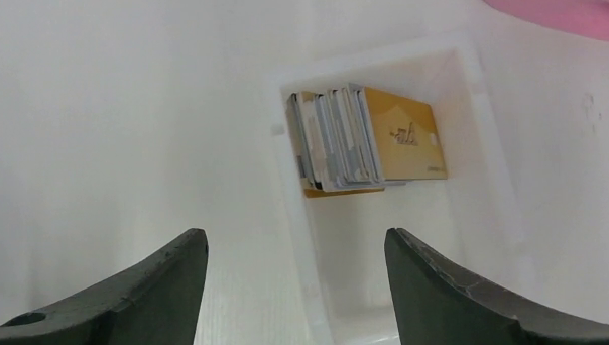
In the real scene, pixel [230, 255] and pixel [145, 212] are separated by 7.0 cm, point to point.
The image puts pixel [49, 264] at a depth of 31.3 cm.
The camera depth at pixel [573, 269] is 29.6 cm.
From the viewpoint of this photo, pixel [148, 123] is 32.6 cm away.
